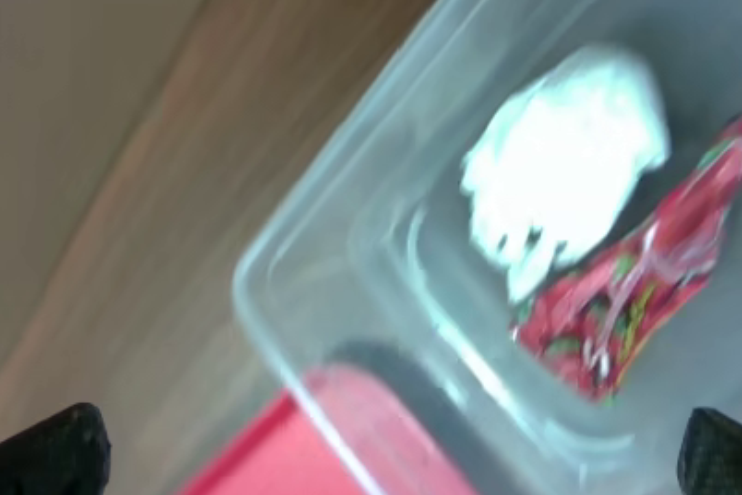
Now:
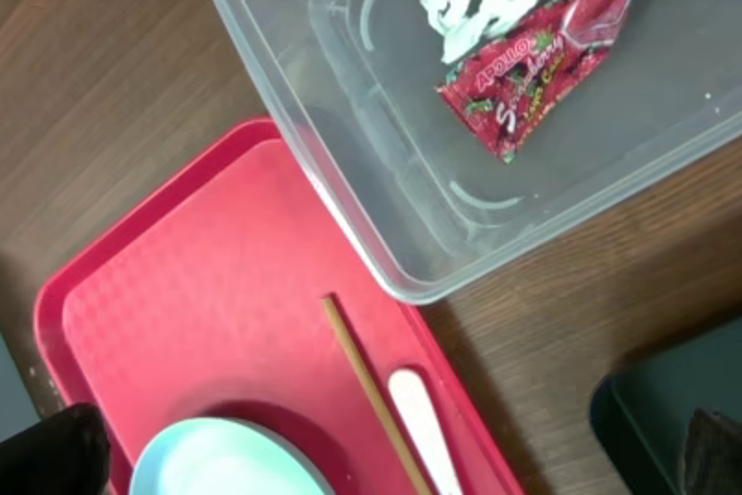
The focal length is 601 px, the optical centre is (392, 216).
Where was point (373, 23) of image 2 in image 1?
[422, 249]
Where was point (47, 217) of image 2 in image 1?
[121, 462]
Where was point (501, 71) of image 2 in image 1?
[579, 304]
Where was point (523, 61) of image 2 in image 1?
[604, 290]
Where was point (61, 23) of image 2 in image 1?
[101, 270]
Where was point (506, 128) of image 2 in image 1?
[599, 370]
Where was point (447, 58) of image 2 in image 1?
[514, 296]
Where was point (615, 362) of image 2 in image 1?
out of view
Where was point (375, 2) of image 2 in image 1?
[419, 232]
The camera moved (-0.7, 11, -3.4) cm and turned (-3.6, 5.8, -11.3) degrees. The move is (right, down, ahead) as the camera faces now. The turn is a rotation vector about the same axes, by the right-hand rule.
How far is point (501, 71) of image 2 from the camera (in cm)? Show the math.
In image 1: (579, 304)
Lens distortion: small
Corrected for the turn = (579, 304) rotated by (3.6, -5.8, 11.3) degrees = (497, 292)
Parallax in y = 292 - 71 = 221 px
Pixels from centre = 292 - 216 = 76 px
Depth = (focal length · move down - pixels from centre · move ahead) / parallax = (601 · 11 - 76 · (-3.4)) / 221 = (6611 - (-258.4)) / 221 = 6869.4 / 221 = 31.1 cm
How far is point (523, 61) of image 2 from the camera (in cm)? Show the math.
In image 1: (604, 290)
Lens distortion: small
Corrected for the turn = (604, 290) rotated by (3.6, -5.8, 11.3) degrees = (523, 283)
Parallax in y = 283 - 61 = 222 px
Pixels from centre = 283 - 216 = 67 px
Depth = (focal length · move down - pixels from centre · move ahead) / parallax = (601 · 11 - 67 · (-3.4)) / 222 = (6611 - (-227.8)) / 222 = 6838.8 / 222 = 30.8 cm
